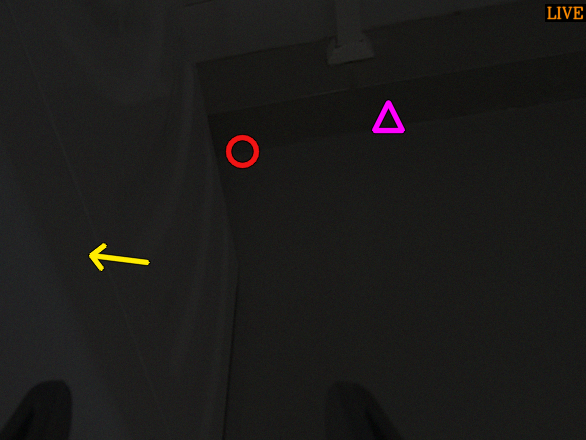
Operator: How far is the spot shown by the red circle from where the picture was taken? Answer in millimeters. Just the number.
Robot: 1132
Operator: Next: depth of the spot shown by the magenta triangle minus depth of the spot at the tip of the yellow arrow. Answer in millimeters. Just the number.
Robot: 787
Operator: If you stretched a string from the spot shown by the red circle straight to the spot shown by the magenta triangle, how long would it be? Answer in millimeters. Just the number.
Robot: 236
